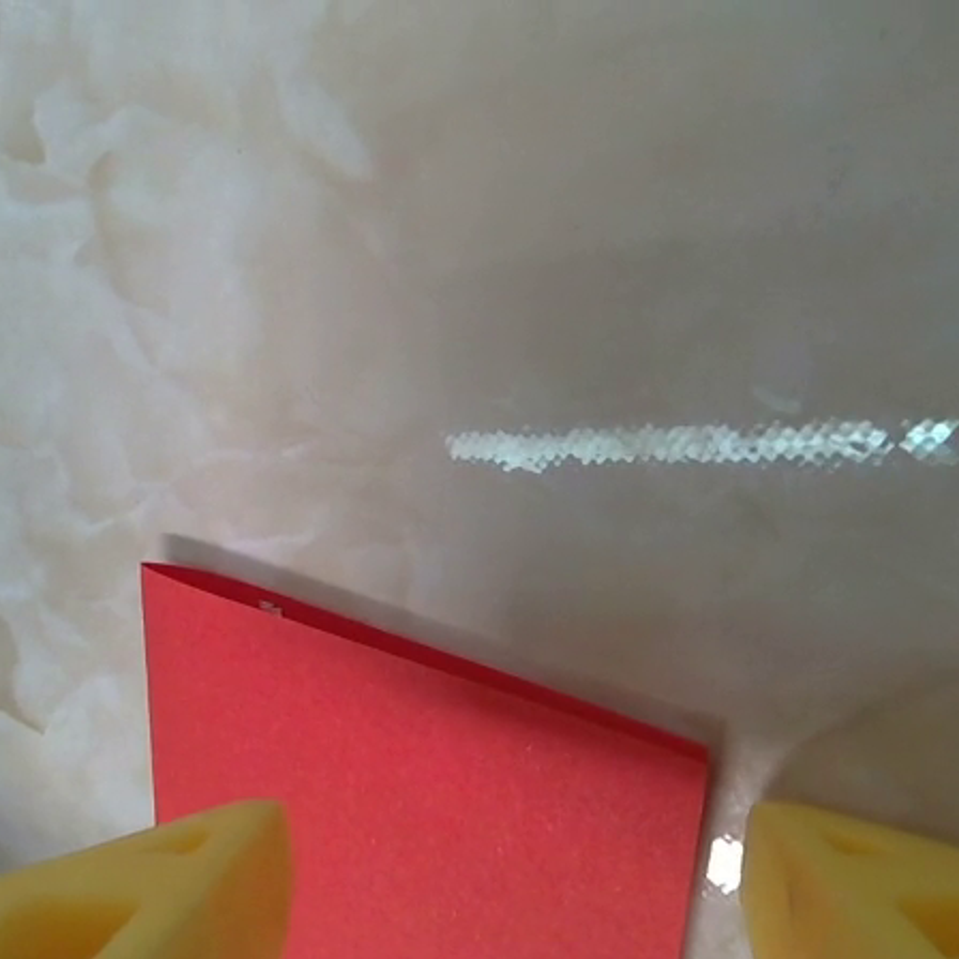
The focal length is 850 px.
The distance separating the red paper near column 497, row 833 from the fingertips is 0.020 meters.
